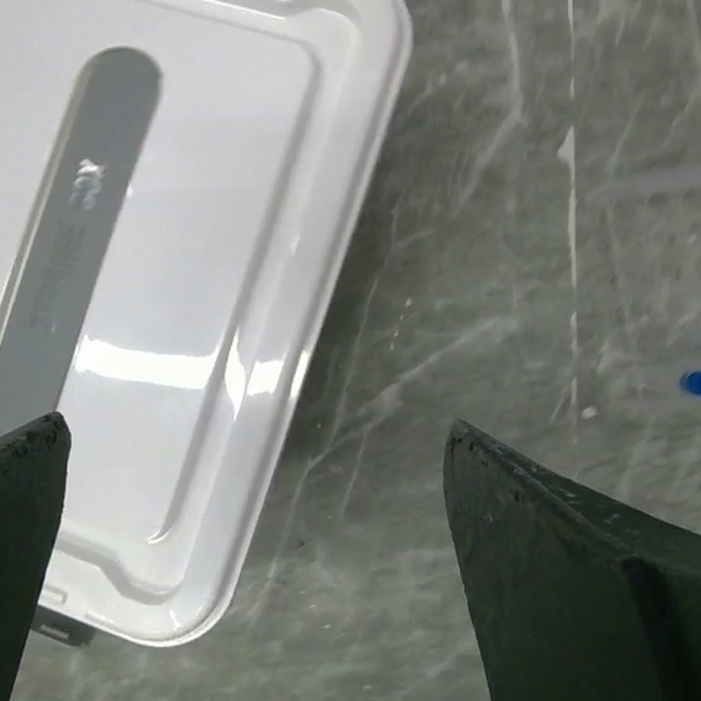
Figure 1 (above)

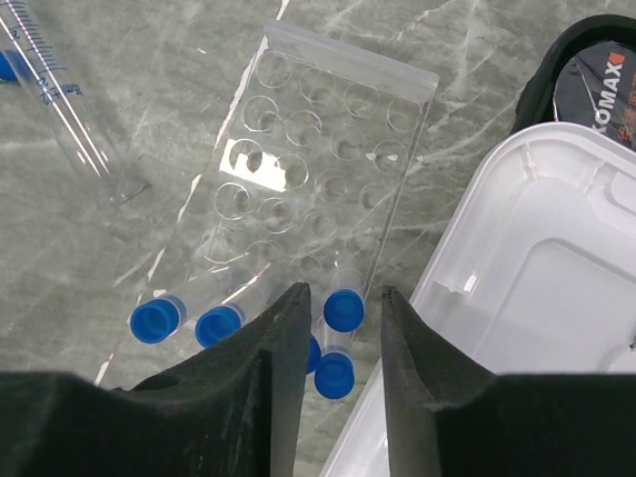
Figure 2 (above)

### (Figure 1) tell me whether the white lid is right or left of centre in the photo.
left

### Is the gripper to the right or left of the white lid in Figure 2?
left

